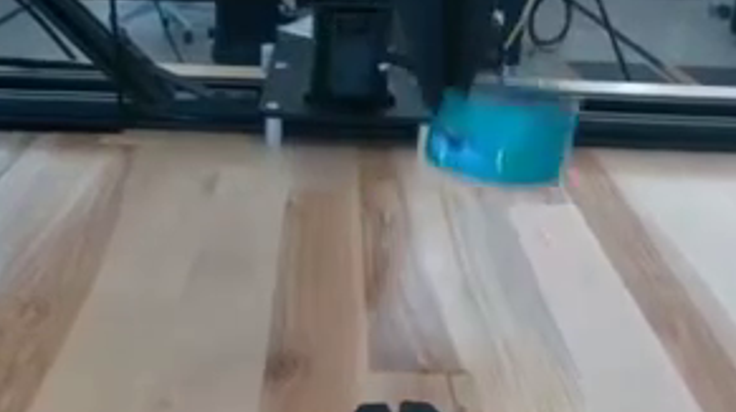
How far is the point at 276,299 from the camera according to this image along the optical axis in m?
0.39

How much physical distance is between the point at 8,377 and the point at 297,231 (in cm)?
19.1

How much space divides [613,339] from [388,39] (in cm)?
29.8

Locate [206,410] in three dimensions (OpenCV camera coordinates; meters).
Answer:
(-0.064, 0.080, 0.309)

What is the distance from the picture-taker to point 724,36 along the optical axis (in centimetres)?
474.0

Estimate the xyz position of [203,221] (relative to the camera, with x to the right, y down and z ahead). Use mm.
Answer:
(-96, 9, 469)

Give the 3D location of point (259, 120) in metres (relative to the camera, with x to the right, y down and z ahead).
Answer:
(-0.082, -0.062, 0.612)

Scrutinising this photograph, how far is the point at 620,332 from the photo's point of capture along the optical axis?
38.7 centimetres

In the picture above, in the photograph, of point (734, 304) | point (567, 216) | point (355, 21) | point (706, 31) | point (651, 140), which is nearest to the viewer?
point (734, 304)

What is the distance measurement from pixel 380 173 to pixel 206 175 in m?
0.12

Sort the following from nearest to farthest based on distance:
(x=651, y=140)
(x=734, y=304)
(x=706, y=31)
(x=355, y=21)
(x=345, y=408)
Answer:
(x=345, y=408)
(x=734, y=304)
(x=355, y=21)
(x=651, y=140)
(x=706, y=31)

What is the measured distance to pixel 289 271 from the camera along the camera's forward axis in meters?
0.42

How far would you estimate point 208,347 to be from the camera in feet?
1.15

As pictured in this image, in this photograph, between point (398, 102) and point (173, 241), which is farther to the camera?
point (398, 102)

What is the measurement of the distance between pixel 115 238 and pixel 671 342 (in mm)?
288

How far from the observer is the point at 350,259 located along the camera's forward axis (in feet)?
1.43

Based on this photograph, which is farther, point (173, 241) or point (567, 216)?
point (567, 216)

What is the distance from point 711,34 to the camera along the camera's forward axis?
4.72 metres

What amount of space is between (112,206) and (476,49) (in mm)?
248

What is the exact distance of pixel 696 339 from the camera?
15.14 inches

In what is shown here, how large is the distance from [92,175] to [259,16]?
22.64 inches

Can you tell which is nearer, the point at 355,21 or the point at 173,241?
the point at 173,241

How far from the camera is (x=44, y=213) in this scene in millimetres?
466
